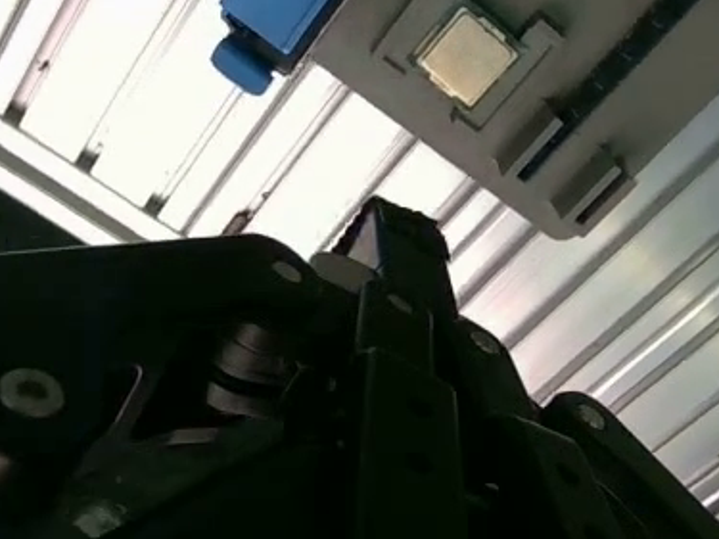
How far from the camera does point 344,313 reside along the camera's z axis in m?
0.12

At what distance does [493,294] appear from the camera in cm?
41.2

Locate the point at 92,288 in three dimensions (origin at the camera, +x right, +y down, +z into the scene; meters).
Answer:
(-0.033, 0.002, 0.093)

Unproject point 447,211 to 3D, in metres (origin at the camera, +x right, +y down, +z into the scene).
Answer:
(0.044, -0.029, 0.389)

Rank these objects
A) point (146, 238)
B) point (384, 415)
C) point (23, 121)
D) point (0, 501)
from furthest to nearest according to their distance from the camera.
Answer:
point (146, 238) > point (23, 121) > point (384, 415) > point (0, 501)

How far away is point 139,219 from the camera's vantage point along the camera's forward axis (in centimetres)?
39.4

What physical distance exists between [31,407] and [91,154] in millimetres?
334

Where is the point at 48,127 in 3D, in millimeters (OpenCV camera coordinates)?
(-153, -70, 372)

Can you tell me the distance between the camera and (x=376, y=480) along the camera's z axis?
0.265 ft

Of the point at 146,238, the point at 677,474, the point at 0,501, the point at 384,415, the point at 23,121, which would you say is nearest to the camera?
the point at 0,501

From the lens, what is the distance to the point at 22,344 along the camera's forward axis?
79 millimetres

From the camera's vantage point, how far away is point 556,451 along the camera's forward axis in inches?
4.00

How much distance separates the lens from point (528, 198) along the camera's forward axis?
1.225 ft

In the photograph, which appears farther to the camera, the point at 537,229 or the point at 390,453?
the point at 537,229

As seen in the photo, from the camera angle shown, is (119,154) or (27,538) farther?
(119,154)

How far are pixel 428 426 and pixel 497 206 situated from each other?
0.30 meters

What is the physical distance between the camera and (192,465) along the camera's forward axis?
90 millimetres

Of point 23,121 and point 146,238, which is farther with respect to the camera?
point 146,238

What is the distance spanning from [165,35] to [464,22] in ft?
0.45

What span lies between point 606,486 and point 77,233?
1.120ft

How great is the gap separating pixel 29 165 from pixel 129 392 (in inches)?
13.12

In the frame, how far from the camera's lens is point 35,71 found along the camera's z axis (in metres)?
0.36

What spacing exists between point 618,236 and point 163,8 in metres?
0.25
